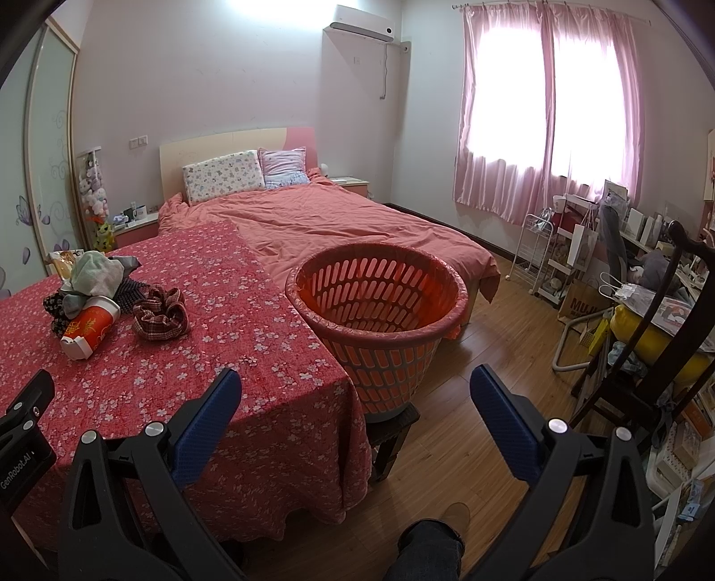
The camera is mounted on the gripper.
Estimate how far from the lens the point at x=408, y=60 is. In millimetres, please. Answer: 2346
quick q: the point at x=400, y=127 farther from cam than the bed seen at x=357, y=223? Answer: Yes
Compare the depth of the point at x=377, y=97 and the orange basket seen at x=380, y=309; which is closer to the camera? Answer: orange basket seen at x=380, y=309
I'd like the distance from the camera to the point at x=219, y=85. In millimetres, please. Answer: 1627
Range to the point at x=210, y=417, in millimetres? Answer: 77
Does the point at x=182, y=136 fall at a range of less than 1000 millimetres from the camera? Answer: No
